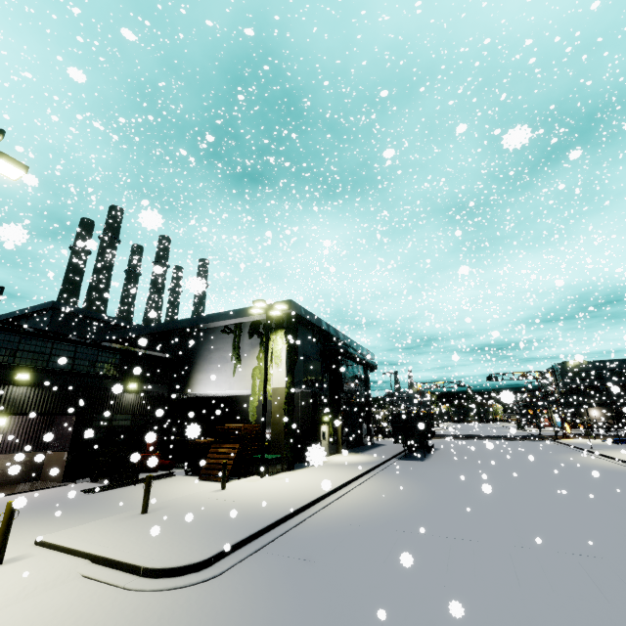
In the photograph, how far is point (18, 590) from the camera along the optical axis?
6.32 meters

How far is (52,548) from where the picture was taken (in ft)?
27.0

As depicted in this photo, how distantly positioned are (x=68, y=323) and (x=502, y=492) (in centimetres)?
4409

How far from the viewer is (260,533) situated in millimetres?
9078

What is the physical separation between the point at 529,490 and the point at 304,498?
10630 millimetres

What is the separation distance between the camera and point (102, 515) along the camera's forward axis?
36.3ft

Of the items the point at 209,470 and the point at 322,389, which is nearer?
the point at 209,470

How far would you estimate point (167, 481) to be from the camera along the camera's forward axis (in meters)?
17.0

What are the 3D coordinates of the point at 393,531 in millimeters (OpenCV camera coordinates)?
(2467, 6684, 9570)

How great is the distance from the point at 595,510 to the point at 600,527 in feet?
7.78

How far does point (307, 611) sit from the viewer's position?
5656mm

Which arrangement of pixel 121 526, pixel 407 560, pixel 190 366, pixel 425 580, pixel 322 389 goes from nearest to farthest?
pixel 407 560 < pixel 425 580 < pixel 121 526 < pixel 190 366 < pixel 322 389

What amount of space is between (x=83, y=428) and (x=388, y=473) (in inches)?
709

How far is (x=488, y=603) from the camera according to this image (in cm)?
586

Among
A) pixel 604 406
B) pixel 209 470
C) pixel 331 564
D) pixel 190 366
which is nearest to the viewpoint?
pixel 331 564

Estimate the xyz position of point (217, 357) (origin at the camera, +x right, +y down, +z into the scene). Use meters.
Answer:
(-7.21, 3.37, 23.67)

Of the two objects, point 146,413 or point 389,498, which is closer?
point 389,498

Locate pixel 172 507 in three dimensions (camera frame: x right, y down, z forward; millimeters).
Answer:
(-5154, 7129, 11492)

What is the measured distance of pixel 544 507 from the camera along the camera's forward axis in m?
11.9

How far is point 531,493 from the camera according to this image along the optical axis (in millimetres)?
14008

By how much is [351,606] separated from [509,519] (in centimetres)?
769

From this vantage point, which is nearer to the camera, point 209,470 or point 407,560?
point 407,560

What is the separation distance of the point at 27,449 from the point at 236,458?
9207 millimetres
